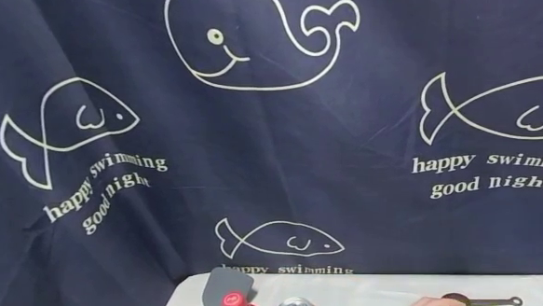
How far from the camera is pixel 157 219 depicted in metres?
0.822

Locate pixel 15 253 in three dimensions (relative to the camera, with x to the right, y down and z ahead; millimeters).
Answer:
(-284, 129, 565)

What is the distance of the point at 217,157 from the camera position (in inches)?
27.03

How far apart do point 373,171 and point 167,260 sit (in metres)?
0.468

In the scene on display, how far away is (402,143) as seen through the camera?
1.886ft

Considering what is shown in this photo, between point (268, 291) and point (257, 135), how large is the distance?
1.182 feet

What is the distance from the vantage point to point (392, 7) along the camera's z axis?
488 millimetres

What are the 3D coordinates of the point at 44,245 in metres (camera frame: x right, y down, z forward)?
(-0.285, 0.135, 0.632)

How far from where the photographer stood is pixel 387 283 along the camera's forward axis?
750 millimetres

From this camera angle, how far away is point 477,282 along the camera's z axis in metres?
0.702

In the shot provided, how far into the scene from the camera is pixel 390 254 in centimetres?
72.0

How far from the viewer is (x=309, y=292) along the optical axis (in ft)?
2.521

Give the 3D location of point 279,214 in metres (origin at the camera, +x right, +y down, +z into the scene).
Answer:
(0.013, 0.111, 0.723)

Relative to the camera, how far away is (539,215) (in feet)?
1.982

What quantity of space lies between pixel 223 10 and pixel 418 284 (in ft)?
1.860
